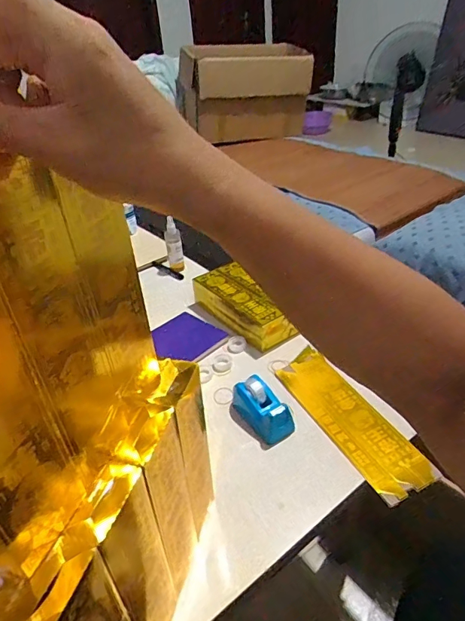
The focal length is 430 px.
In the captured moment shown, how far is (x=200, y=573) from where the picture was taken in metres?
0.542

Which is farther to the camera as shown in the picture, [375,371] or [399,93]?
[399,93]

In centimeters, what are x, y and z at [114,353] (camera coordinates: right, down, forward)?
(-9.8, 3.6, 35.6)

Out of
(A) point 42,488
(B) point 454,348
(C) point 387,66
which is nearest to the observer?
(B) point 454,348

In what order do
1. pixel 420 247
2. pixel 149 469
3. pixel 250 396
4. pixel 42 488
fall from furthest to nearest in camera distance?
pixel 420 247, pixel 250 396, pixel 149 469, pixel 42 488

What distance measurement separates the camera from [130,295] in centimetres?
36.5

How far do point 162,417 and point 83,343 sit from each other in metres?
0.122

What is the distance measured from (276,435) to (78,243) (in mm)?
481

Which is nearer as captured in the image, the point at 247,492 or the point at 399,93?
the point at 247,492

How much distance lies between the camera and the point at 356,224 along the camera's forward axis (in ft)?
5.018

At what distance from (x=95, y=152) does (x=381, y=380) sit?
0.736 ft

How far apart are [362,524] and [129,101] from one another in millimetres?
977

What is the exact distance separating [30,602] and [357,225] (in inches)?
57.33

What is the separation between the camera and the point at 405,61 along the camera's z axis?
7.051 ft

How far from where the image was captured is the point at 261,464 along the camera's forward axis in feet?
2.170

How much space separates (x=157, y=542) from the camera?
42.8 centimetres

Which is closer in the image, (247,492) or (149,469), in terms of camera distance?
(149,469)

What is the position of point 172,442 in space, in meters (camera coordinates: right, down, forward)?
(-0.059, 0.130, 0.421)

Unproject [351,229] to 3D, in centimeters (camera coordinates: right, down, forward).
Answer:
(42.9, -29.1, 153.4)

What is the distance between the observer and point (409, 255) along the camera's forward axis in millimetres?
1387

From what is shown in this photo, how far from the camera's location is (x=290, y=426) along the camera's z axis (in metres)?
0.689

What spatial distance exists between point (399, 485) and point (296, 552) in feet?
1.833

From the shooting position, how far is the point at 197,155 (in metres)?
0.215
